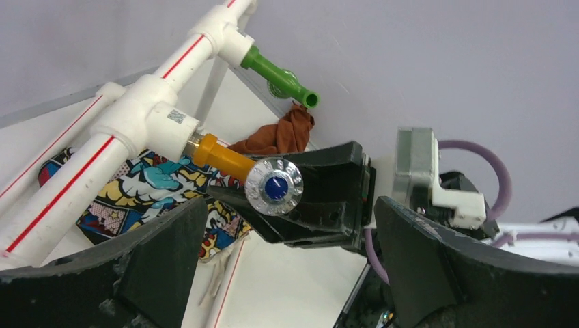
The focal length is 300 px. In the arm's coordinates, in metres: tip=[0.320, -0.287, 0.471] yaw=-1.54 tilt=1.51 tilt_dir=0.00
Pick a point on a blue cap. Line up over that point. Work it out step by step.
Blue cap: pixel (276, 188)
Spot straight below the gripper: (167, 322)
Error right in the picture ~ 0.004 m
Error up in the picture ~ 0.025 m
Picture right, in the arm's axes = (cos(yaw), sin(yaw)) = (cos(-1.54), sin(-1.54)) = (0.031, -1.000)
Picture up, in the arm's axes = (-sin(yaw), cos(yaw)) = (1.000, 0.031)
Move = error right * picture right + error up * picture up = 0.004 * (0.031, -1.000) + 0.025 * (1.000, 0.031) = (0.025, -0.003) m
Goal = tip + move = (0.320, -0.287) + (0.025, -0.003) = (0.345, -0.290) m
Length of the move = sqrt(0.025**2 + (-0.003)**2) = 0.025 m
Already lined up (within 0.02 m)? 0.025 >= 0.02, so no
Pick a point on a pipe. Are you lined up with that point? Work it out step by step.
Pipe: pixel (31, 236)
Spot straight below the gripper: (167, 322)
Error right in the picture ~ -0.113 m
Error up in the picture ~ -0.016 m (as if seen from straight overhead; perspective puts the point's pixel above the landing spot)
Picture right, in the arm's axes = (cos(yaw), sin(yaw)) = (cos(-1.54), sin(-1.54)) = (0.031, -1.000)
Picture up, in the arm's axes = (-sin(yaw), cos(yaw)) = (1.000, 0.031)
Move = error right * picture right + error up * picture up = -0.113 * (0.031, -1.000) + (-0.016) * (1.000, 0.031) = (-0.020, 0.113) m
Goal = tip + move = (0.320, -0.287) + (-0.020, 0.113) = (0.300, -0.174) m
Length of the move = sqrt((-0.020)**2 + 0.113**2) = 0.115 m
Lined up (within 0.02 m)? 0.115 >= 0.02, so no
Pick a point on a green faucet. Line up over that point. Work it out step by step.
Green faucet: pixel (286, 88)
Spot straight below the gripper: (167, 322)
Error right in the picture ~ 0.036 m
Error up in the picture ~ 0.197 m
Picture right, in the arm's axes = (cos(yaw), sin(yaw)) = (cos(-1.54), sin(-1.54)) = (0.031, -1.000)
Picture up, in the arm's axes = (-sin(yaw), cos(yaw)) = (1.000, 0.031)
Move = error right * picture right + error up * picture up = 0.036 * (0.031, -1.000) + 0.197 * (1.000, 0.031) = (0.198, -0.030) m
Goal = tip + move = (0.320, -0.287) + (0.198, -0.030) = (0.518, -0.317) m
Length of the move = sqrt(0.198**2 + (-0.030)**2) = 0.200 m
Already lined up (within 0.02 m)? 0.200 >= 0.02, so no
